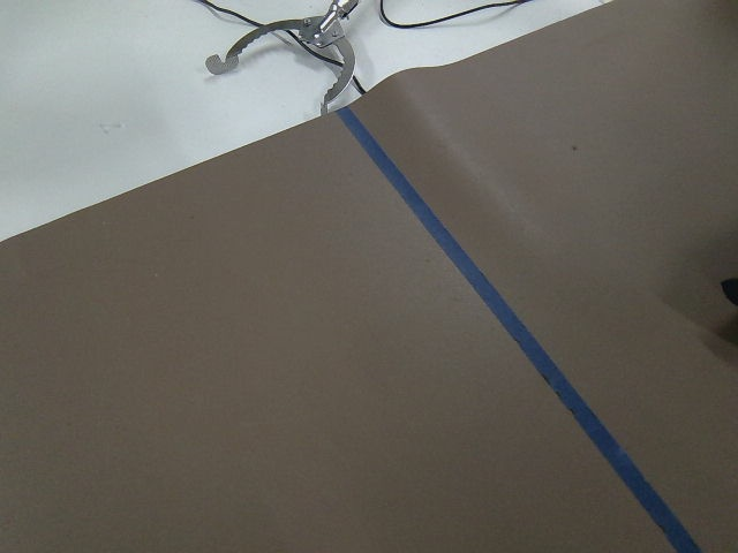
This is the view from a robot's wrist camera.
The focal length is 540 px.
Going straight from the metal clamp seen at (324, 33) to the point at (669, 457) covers 50.6cm.
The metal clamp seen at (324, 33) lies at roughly 57.2cm from the camera.
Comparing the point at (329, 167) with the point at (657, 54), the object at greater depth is the point at (657, 54).
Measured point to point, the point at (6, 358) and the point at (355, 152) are 24.6cm apart.
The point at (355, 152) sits 37.2cm from the camera.
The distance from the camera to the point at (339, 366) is 29.3cm.
